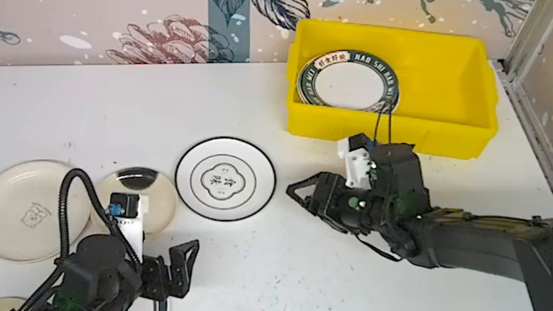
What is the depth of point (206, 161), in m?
1.087
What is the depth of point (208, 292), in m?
0.929
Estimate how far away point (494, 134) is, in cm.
102.5
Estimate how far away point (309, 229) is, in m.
1.003
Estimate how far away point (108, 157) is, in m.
1.096
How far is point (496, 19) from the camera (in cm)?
121.2
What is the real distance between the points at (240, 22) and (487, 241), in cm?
72.5
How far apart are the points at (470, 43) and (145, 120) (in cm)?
67.2
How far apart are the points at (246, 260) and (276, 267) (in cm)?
5.0
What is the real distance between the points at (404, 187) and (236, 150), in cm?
38.6
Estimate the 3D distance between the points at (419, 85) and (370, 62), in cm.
12.5
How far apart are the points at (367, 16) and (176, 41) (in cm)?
40.0
